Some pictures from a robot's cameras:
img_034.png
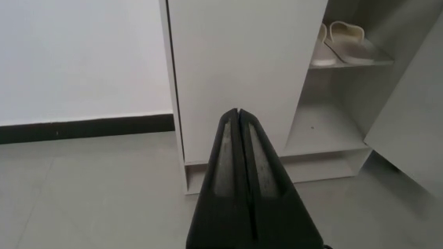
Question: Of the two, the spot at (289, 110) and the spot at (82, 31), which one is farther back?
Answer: The spot at (82, 31).

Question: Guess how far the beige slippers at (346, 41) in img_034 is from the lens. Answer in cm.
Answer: Around 64.6 cm.

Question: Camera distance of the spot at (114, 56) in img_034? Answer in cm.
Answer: Around 72.6 cm.

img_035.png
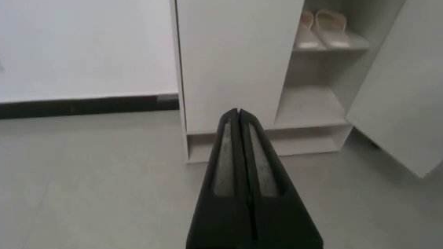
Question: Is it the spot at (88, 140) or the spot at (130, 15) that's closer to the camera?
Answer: The spot at (130, 15).

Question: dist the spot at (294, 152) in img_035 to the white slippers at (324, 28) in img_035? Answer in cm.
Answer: Around 39.4 cm.

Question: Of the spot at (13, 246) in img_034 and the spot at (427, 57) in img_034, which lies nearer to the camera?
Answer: The spot at (427, 57) in img_034.

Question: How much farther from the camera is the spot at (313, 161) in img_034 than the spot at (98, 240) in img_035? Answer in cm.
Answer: 13.8 cm.

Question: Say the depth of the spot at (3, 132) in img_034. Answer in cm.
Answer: Around 82.7 cm.

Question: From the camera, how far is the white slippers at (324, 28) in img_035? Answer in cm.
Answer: Around 75.2 cm.

